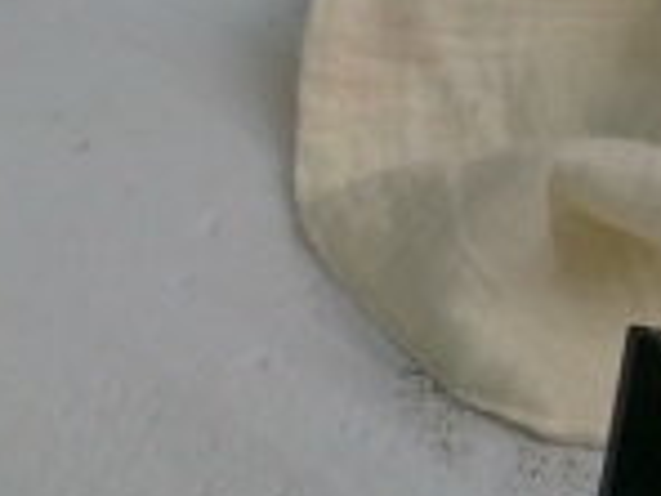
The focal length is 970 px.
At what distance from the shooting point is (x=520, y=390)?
0.20m

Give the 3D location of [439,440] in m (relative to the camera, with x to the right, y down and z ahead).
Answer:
(0.020, 0.037, 0.193)

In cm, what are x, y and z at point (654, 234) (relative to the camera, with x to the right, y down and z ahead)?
(5.9, -0.2, 20.4)

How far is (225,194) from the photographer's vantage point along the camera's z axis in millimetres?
238

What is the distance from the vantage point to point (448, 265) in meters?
0.20

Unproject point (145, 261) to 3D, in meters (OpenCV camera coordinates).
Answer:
(-0.041, 0.003, 0.213)

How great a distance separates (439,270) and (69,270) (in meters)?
0.08

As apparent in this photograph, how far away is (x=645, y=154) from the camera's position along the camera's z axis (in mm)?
202

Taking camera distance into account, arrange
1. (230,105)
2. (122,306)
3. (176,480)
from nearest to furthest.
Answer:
1. (176,480)
2. (122,306)
3. (230,105)

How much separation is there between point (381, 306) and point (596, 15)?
110 mm

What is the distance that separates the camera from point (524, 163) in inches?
7.88

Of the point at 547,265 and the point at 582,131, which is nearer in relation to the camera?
the point at 547,265

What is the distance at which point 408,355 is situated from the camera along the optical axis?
209mm

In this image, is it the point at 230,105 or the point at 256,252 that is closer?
the point at 256,252

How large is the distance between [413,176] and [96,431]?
0.09 m

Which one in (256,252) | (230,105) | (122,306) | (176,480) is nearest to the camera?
(176,480)

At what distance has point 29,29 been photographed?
278mm

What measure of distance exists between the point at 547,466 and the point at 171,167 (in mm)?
111

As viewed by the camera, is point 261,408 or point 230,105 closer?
point 261,408

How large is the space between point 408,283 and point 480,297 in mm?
15

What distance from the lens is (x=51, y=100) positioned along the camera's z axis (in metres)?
0.25

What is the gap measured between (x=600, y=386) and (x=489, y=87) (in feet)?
0.30

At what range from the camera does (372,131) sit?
259 mm
